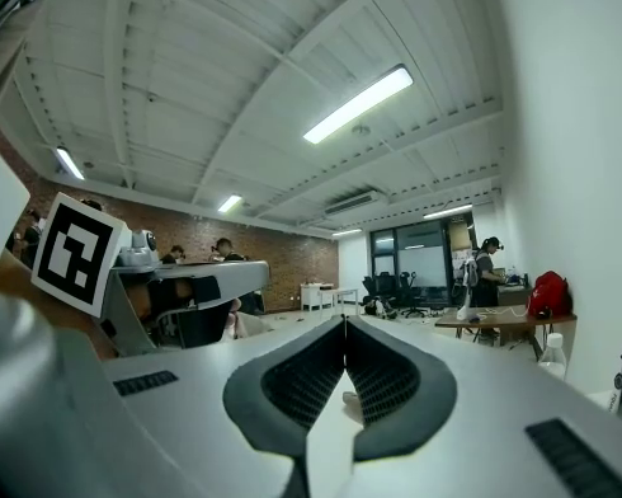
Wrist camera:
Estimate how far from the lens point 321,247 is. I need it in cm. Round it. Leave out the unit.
579

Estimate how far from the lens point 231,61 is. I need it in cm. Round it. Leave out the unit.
127

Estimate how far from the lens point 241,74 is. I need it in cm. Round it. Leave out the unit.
142

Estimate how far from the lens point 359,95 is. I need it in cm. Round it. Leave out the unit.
122

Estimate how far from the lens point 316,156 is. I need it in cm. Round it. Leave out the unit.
279

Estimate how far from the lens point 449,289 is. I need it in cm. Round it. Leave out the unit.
391

